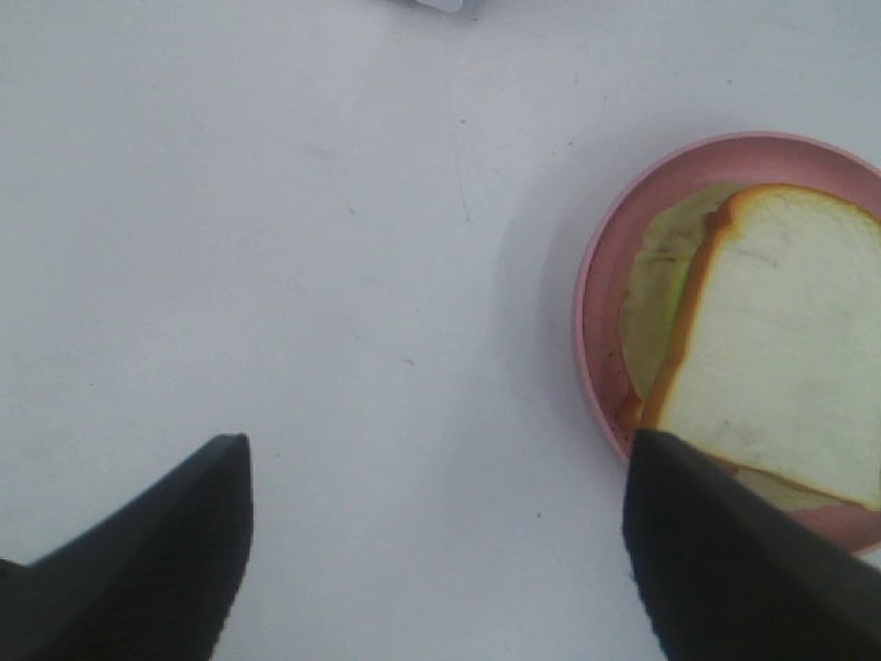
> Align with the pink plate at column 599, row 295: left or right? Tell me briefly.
Right.
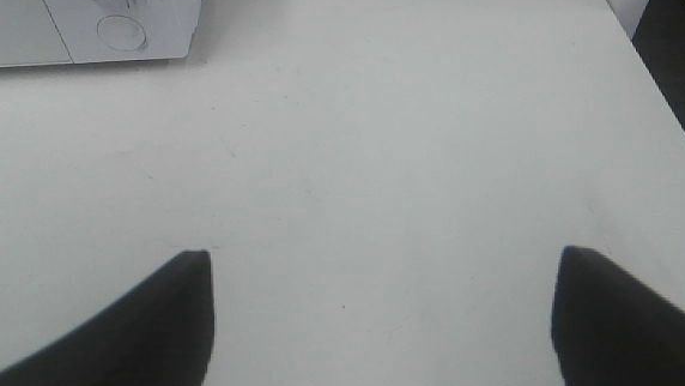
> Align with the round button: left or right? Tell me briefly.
Left.
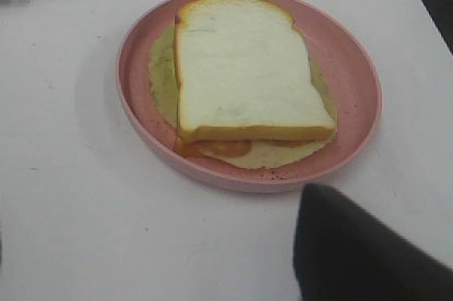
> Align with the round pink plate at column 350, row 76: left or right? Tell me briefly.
Right.
